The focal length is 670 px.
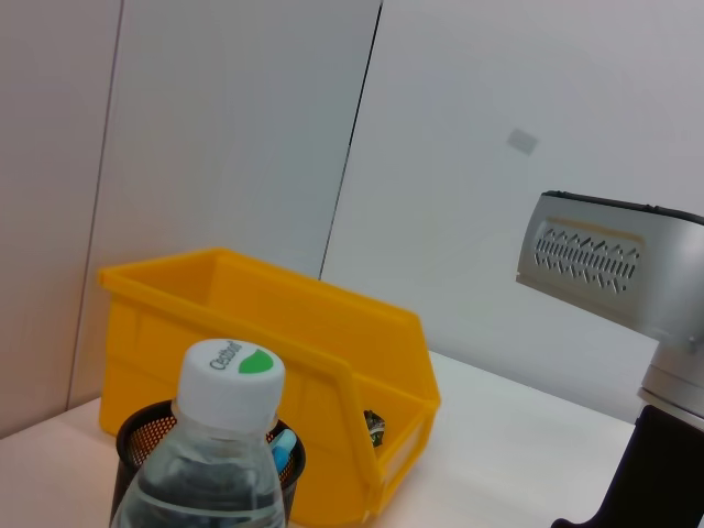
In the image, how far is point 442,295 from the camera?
0.829 metres

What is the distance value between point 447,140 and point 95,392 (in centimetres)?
48.1

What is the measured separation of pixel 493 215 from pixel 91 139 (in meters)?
0.487

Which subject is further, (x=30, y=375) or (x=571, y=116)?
(x=571, y=116)

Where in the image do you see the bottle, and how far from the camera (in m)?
(213, 463), 0.209 m

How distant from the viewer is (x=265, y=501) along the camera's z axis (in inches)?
8.69

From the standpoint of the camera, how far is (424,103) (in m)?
0.794

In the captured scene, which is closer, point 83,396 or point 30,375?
point 30,375

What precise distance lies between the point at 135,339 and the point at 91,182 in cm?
11.1

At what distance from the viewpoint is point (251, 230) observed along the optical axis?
2.208ft

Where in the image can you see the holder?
[128, 482]

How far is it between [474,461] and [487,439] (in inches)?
2.02

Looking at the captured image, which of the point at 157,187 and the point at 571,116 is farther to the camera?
the point at 571,116

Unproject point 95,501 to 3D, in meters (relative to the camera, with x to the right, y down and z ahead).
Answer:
(-0.151, 0.142, 0.410)

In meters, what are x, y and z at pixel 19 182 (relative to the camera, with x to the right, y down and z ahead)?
(-0.193, -0.051, 0.402)

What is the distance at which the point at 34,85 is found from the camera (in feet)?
1.281

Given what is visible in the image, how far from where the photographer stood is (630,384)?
77.3cm

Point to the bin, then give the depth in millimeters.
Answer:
(317,405), 399 millimeters

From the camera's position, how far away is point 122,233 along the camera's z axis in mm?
499

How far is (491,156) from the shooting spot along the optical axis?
0.779 meters
